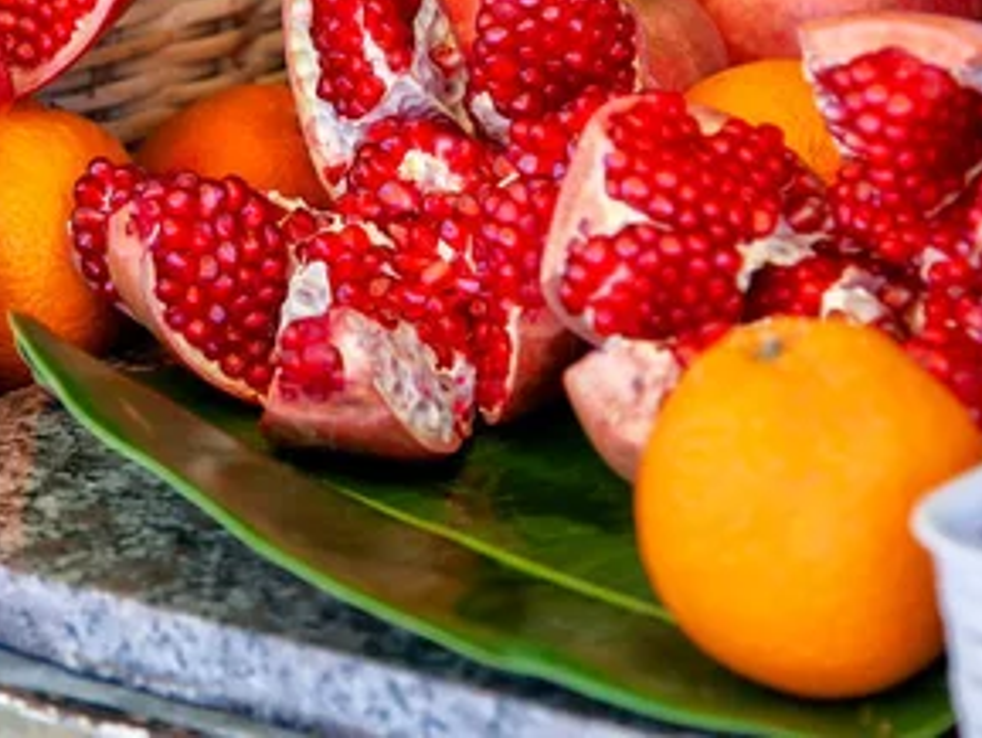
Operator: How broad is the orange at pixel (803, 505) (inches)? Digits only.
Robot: 3.0
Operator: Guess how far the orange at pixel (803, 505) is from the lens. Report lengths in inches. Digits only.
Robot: 36.2
